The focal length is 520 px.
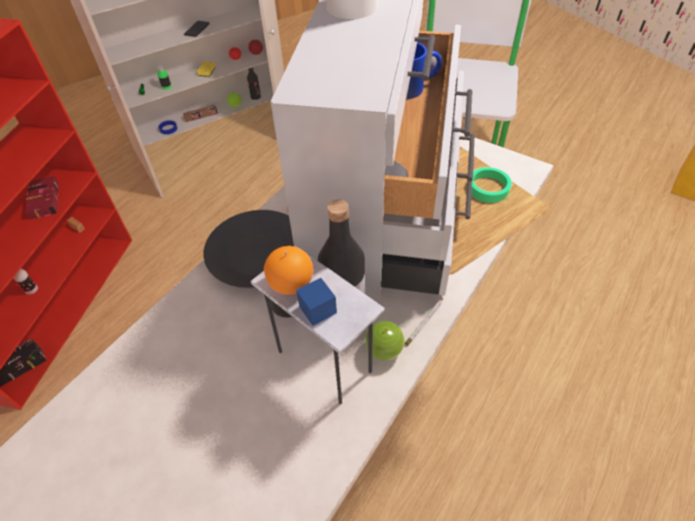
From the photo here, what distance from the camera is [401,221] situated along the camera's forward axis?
99.1 centimetres

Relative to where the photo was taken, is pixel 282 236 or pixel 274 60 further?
pixel 274 60

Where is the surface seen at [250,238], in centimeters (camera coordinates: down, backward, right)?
(-4.8, -112.4, -20.8)

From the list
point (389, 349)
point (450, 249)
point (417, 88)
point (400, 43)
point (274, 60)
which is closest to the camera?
point (400, 43)

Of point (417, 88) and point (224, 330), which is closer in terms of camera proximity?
point (224, 330)

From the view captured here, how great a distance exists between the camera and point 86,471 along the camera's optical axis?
2.692ft

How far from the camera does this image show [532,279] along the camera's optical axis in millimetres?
2156

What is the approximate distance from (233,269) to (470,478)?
1.089m

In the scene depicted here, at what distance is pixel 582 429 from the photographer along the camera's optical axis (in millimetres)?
1748

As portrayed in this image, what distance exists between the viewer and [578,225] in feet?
7.683

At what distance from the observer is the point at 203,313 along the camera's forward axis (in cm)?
100.8

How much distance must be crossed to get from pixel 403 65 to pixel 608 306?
164.5 cm

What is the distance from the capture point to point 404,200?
2.745ft

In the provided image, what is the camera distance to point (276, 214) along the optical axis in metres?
1.145

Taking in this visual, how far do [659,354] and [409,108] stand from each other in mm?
1487

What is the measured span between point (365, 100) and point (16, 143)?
1.655 metres

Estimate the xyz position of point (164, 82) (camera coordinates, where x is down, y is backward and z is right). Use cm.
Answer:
(-91.0, -268.3, -93.6)
